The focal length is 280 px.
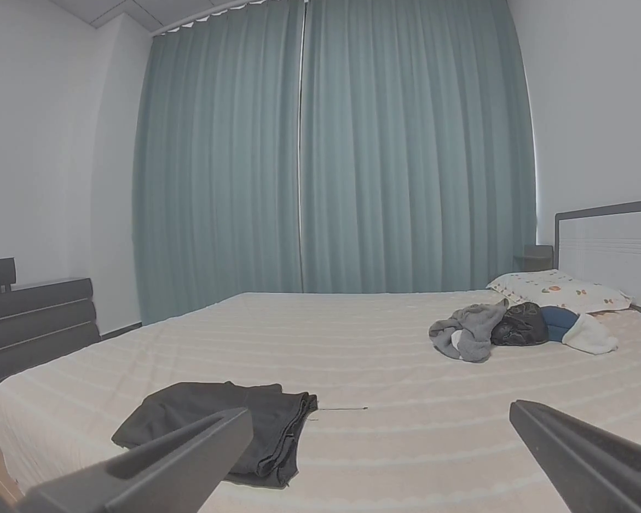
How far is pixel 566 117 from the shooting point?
1149 mm

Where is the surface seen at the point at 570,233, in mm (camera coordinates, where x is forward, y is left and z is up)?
(1177, -1342, 142)

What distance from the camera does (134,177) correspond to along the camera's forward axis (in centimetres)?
241.5

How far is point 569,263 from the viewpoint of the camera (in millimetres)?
1183

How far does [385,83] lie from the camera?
182.4 cm

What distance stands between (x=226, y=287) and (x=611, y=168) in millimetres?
2536

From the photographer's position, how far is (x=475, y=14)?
5.257ft

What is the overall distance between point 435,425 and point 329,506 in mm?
223

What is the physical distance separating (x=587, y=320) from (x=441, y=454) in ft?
1.908

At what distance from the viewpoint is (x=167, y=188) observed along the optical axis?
2327 millimetres

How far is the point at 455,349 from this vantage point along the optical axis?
25.69 inches

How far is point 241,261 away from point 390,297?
119.2 centimetres

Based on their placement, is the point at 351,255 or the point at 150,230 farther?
the point at 150,230

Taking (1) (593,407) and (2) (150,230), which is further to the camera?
(2) (150,230)

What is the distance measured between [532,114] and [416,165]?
95.5 cm

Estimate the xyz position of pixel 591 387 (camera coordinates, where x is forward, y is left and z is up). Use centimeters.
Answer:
(36.6, -52.2, -26.0)

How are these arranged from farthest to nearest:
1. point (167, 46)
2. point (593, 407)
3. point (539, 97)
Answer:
point (167, 46)
point (539, 97)
point (593, 407)

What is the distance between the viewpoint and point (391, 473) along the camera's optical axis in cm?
30.5

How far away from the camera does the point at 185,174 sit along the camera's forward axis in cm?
227.0

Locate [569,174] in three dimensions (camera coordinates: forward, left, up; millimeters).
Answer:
(1192, -1372, 487)

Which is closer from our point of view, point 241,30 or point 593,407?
point 593,407

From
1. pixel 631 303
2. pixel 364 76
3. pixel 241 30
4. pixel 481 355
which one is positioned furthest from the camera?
pixel 241 30

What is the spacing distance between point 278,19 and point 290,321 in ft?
7.866
